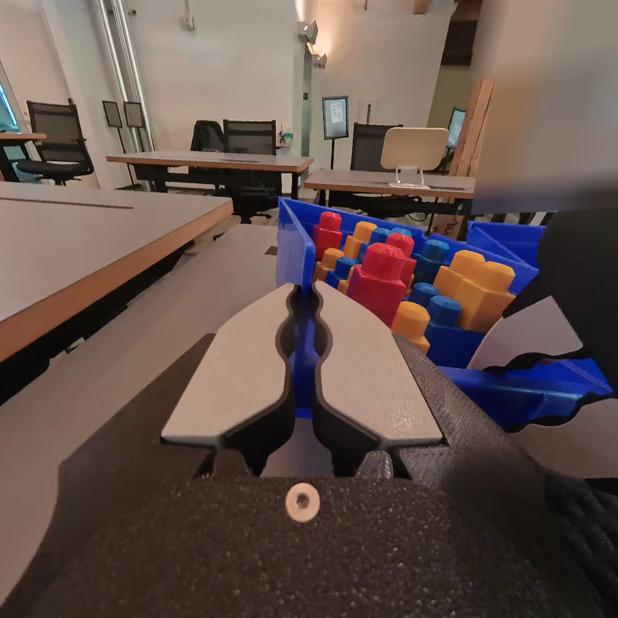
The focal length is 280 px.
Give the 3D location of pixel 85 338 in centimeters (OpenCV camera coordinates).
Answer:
(-27.4, 3.7, 34.5)

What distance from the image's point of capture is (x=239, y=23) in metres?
3.606

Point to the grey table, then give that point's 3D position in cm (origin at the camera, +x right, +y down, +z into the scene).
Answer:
(189, 317), at (-15.3, 1.1, 36.1)

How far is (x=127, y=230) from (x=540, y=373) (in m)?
0.548

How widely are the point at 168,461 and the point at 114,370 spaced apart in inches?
10.76

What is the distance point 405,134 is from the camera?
1.568m

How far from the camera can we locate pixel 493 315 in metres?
0.225

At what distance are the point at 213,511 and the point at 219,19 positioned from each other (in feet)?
17.342

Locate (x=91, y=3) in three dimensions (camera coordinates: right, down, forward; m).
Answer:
(-2.834, -3.971, 3.657)

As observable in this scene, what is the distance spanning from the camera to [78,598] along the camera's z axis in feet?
0.127

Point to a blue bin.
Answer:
(293,258)

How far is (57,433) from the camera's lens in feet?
0.715

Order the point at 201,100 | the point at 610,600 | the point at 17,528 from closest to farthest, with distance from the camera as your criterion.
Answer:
the point at 610,600 < the point at 17,528 < the point at 201,100

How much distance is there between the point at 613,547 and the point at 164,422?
0.801 ft

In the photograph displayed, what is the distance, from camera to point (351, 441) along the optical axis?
68mm

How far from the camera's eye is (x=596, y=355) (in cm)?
6.6

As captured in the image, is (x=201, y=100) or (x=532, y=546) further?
(x=201, y=100)

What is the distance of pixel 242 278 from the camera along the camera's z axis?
0.466m

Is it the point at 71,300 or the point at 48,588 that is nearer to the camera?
the point at 48,588
